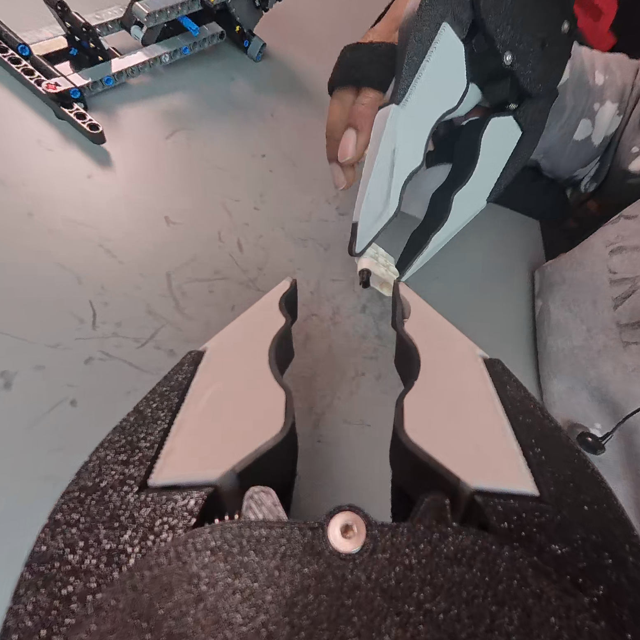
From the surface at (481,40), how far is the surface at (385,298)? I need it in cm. Roughly 13.6 centimeters.
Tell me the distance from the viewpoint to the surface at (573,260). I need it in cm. Its depth is about 25.1 centimeters.
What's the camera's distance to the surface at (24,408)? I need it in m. 0.132 meters, roughly.
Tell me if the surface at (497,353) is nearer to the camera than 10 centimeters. No
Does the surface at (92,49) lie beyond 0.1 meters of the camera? Yes
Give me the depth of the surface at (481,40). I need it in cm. Around 14.4 centimeters.
